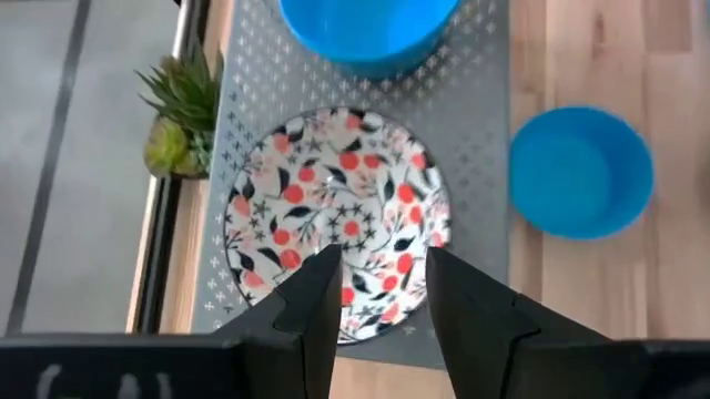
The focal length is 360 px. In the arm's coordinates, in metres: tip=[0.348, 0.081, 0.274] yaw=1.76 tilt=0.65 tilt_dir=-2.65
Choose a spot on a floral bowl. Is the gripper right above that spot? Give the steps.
Floral bowl: pixel (332, 216)
Spot straight below the gripper: (413, 279)
Error right in the picture ~ -0.052 m
Error up in the picture ~ 0.042 m
Picture right, in the arm's axes = (cos(yaw), sin(yaw)) = (cos(1.76), sin(1.76)) = (-0.188, 0.982)
Picture up, in the arm's axes = (-sin(yaw), cos(yaw)) = (-0.982, -0.188)
Move = error right * picture right + error up * picture up = -0.052 * (-0.188, 0.982) + 0.042 * (-0.982, -0.188) = (-0.031, -0.059) m
Goal = tip + move = (0.348, 0.081) + (-0.031, -0.059) = (0.317, 0.022) m
Length of the move = sqrt((-0.031)**2 + (-0.059)**2) = 0.067 m
Lined up (within 0.02 m)? 0.067 >= 0.02, so no
